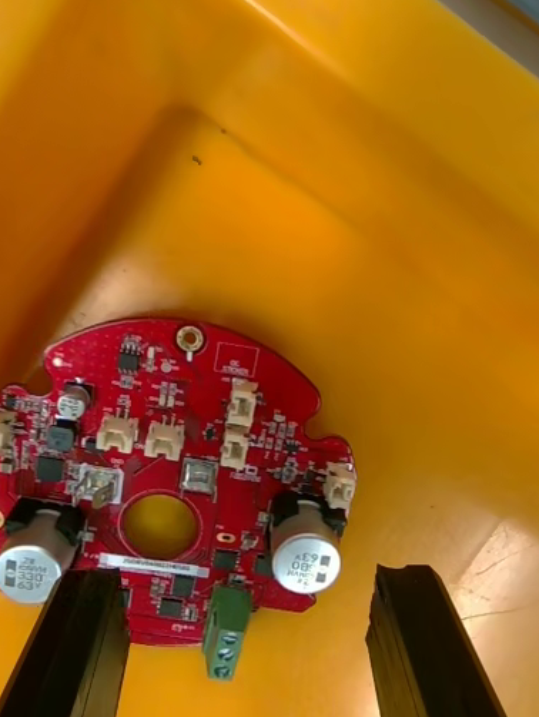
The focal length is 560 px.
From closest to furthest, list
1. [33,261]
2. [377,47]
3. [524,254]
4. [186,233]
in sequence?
[377,47]
[524,254]
[33,261]
[186,233]

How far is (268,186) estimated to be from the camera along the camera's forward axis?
0.137 m

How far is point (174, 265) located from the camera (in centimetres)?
13.8

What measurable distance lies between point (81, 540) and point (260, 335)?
68 mm

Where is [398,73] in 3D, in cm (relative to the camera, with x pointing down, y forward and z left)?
(-3.9, 7.4, -1.8)

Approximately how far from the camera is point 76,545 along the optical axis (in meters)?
0.136

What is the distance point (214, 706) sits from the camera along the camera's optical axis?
160 mm

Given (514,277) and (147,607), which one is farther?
(147,607)

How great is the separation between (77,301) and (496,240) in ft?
0.318

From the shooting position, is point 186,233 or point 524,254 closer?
point 524,254

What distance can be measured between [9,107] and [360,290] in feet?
0.300

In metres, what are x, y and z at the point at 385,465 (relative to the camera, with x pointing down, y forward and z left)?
(0.028, 0.152, -0.031)

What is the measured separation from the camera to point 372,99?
0.248 feet

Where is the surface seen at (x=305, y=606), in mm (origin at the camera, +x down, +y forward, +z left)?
(65, 152, -9)

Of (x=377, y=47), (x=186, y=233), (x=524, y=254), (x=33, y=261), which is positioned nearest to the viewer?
(x=377, y=47)

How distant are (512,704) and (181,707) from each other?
94mm

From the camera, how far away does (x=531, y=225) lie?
8.3 centimetres

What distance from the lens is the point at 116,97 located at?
10.3cm

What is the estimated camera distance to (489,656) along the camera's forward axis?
16.4cm

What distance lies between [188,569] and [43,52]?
122 millimetres

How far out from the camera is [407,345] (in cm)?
14.6

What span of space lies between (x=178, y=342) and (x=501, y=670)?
13.1 cm
